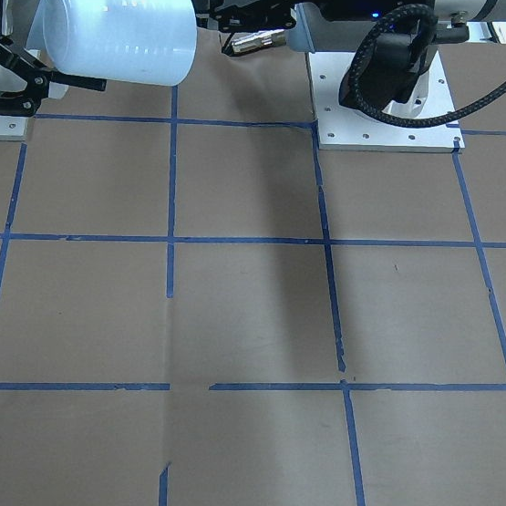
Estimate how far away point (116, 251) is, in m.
0.95
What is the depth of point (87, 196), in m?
1.00
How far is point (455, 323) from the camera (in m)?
0.92
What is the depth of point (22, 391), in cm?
83.9
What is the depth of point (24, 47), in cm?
43.6
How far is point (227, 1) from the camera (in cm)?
45.4
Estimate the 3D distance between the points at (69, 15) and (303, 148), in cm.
71.9
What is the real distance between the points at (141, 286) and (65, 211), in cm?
18.4
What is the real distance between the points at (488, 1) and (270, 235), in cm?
58.6
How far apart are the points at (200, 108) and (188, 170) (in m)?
0.14
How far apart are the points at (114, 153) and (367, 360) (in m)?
0.52
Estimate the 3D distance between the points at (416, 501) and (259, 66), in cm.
78.5
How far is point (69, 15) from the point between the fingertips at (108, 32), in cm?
4.0
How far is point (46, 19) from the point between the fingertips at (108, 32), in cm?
4.2
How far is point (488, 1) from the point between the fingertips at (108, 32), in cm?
25.3
